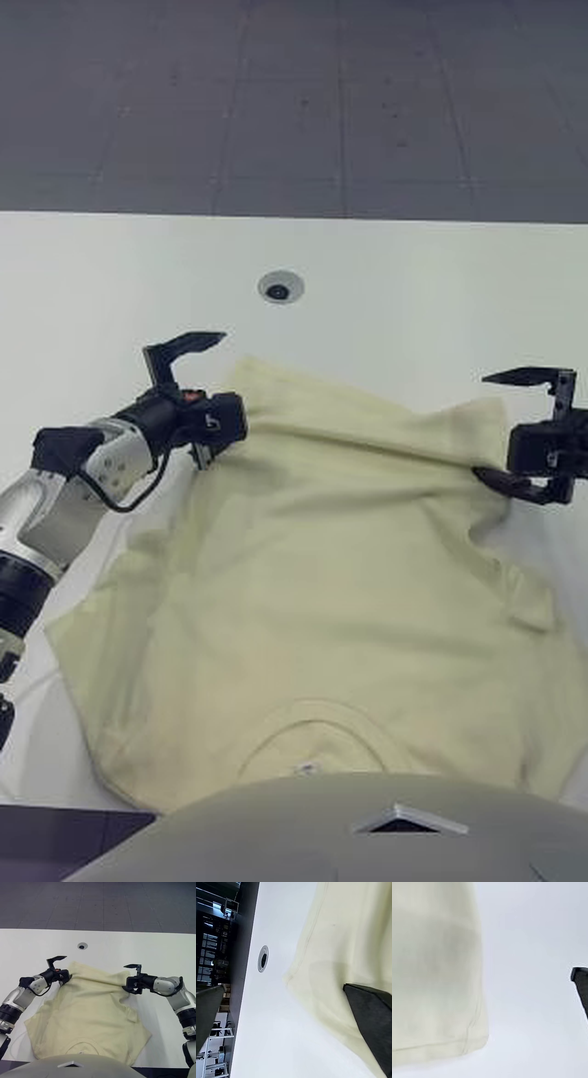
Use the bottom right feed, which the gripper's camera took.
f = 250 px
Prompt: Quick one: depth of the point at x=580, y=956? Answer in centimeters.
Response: Roughly 32.1 centimeters.

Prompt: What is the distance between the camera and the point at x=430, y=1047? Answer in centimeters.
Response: About 12.4 centimeters.

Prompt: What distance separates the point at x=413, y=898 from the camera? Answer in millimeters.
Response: Roughly 109 millimeters.

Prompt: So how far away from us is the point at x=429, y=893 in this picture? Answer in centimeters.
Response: That's 11.6 centimeters.

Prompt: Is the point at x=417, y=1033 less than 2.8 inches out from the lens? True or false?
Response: false

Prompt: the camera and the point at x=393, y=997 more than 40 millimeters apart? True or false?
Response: true

